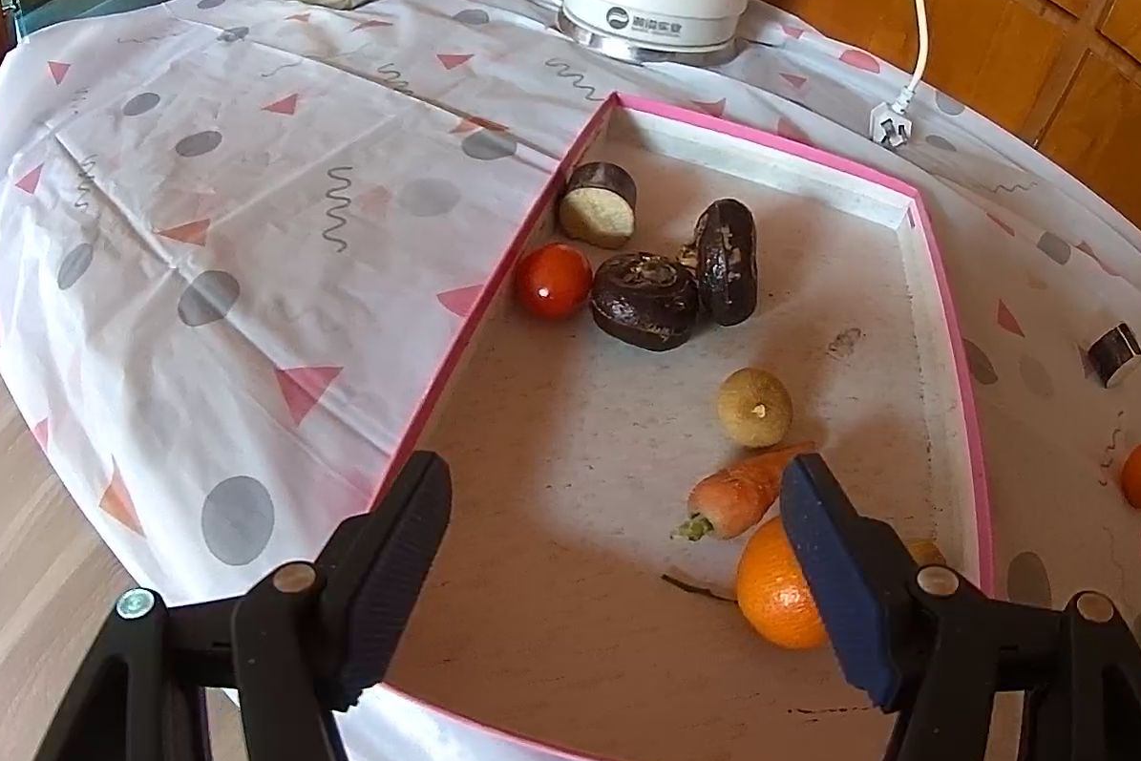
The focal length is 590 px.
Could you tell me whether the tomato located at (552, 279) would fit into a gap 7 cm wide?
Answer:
Yes.
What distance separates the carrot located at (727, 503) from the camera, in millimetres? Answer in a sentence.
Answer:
The camera sees the carrot located at (727, 503) at a depth of 165 mm.
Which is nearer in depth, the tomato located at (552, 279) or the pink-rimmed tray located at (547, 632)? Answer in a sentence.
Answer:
Comparing the tomato located at (552, 279) with the pink-rimmed tray located at (547, 632), the nearer to the camera is the pink-rimmed tray.
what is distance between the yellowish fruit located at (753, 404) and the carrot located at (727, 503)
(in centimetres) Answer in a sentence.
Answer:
The yellowish fruit located at (753, 404) and the carrot located at (727, 503) sit about 3.9 cm from each other.
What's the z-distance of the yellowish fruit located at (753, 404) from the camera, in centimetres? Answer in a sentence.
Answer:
The yellowish fruit located at (753, 404) appears at a camera distance of 19.1 cm.
